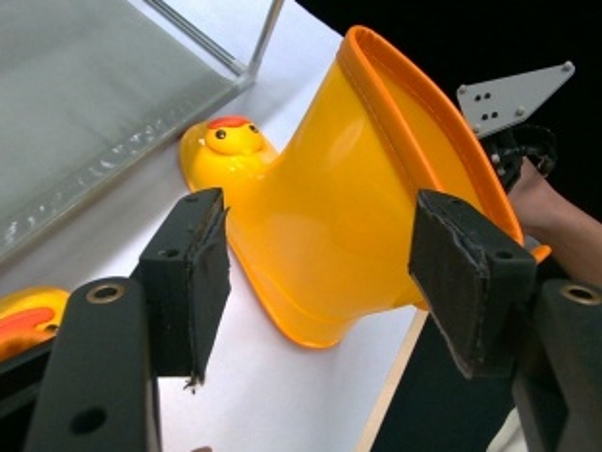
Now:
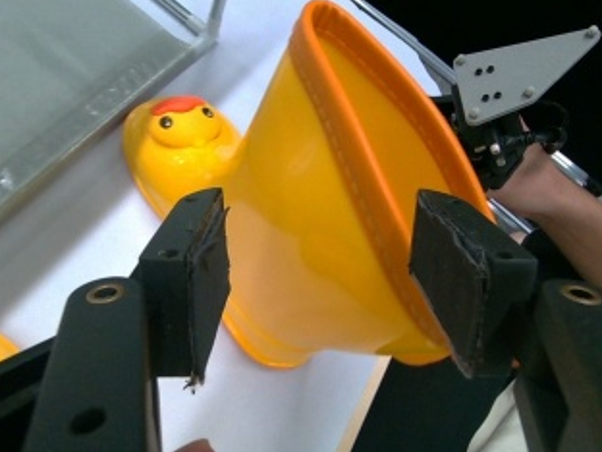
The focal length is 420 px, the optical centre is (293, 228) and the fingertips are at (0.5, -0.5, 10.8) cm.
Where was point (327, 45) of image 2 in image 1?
[366, 56]
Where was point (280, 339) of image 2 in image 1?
[319, 319]
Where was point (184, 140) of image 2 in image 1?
[235, 149]
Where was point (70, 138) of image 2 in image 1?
[136, 149]
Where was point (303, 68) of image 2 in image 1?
[349, 69]
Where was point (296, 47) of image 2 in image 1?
[342, 56]
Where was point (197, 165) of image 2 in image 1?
[245, 169]
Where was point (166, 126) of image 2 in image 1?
[221, 137]
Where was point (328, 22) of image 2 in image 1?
[365, 42]
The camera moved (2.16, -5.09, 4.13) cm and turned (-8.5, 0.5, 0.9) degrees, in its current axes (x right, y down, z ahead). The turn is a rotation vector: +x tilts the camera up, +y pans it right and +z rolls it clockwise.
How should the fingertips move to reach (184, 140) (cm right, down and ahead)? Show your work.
In image 1: (235, 149)
Lens distortion: small
Without the rotation = (235, 149) rotated by (8.5, -0.5, -0.9) degrees = (227, 83)
Shift in y = 83 − 140 = -57 px
Pixels from centre = 83 − 228 = -145 px
Depth = (focal length × move down − pixels from centre × move ahead) ÷ shift = (420 × (-5.09) − (-145) × 4.13) ÷ (-57) = (-2137.8 − (-598.85)) ÷ (-57) = -1538.95 ÷ (-57) = 27.0 cm
Right of the camera = (x − centre x) × depth ÷ focal length = (184 − 293) × 27.0 ÷ 420 = -7.0 cm
Down from the camera = (y − centre y) × depth ÷ focal length = (140 − 228) × 27.0 ÷ 420 = -5.7 cm
Offset = (right, down, depth) − fingertips = (-7.0, -5.7, 27.0) − (0.5, -0.5, 10.8) = (-7.5, -5.2, 16.2) cm
Between the fingers? no
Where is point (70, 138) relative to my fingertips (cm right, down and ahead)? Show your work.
In image 1: (136, 149)
Lens distortion: small
Without the rotation = (136, 149) rotated by (8.5, -0.5, -0.9) degrees = (124, 84)
Shift in x = 124 − 70 = 54 px
Pixels from centre = 124 − 293 = -169 px
Depth = (focal length × move right − pixels from centre × move ahead) ÷ shift = (420 × 2.16 − (-169) × 4.13) ÷ 54 = (907.2 − (-697.97)) ÷ 54 = 1605.17 ÷ 54 = 29.7 cm
Right of the camera = (x − centre x) × depth ÷ focal length = (70 − 293) × 29.7 ÷ 420 = -15.8 cm
Down from the camera = (y − centre y) × depth ÷ focal length = (138 − 228) × 29.7 ÷ 420 = -6.4 cm
Offset = (right, down, depth) − fingertips = (-15.8, -6.4, 29.7) − (0.5, -0.5, 10.8) = (-16.3, -5.9, 18.9) cm
Between the fingers? no
